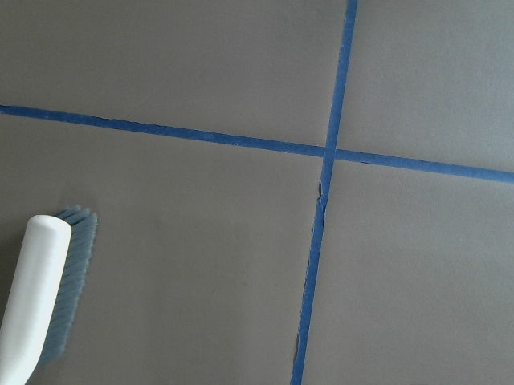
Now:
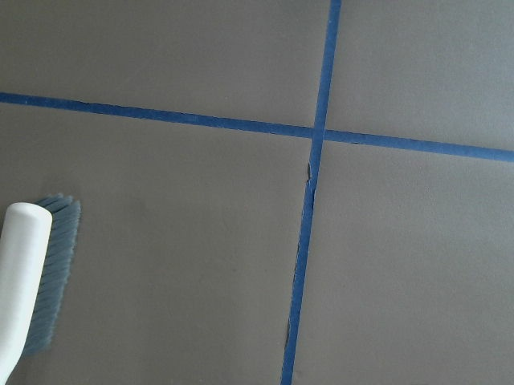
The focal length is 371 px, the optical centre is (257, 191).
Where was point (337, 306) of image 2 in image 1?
[346, 322]
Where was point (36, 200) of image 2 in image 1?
[55, 213]
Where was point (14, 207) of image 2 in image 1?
[34, 219]
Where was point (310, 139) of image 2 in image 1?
[321, 158]
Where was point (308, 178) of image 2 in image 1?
[319, 196]
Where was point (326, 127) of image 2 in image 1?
[337, 147]
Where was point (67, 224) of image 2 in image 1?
[84, 236]
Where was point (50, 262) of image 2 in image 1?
[67, 273]
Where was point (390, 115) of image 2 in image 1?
[400, 137]
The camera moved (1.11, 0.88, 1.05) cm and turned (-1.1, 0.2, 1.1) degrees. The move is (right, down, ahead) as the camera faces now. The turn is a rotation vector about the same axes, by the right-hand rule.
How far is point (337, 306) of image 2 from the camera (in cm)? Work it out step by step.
In image 1: (346, 322)
Lens distortion: small
Without the rotation = (346, 322) rotated by (1.1, -0.2, -1.1) degrees = (346, 312)
Shift in x = 346 - 337 = 9 px, too small to triangulate
Depth ≈ 35.4 cm
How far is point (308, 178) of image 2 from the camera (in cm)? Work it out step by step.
In image 1: (319, 196)
Lens distortion: small
Without the rotation = (319, 196) rotated by (1.1, -0.2, -1.1) degrees = (318, 188)
Shift in x = 318 - 308 = 10 px
Pixels from centre = 318 - 257 = 61 px
Depth = (focal length × move right - pixels from centre × move ahead) / shift = (371 × 1.11 - 61 × 1.05) / 10 = (411.81 - 64.05) / 10 = 347.76 / 10 = 34.8 cm
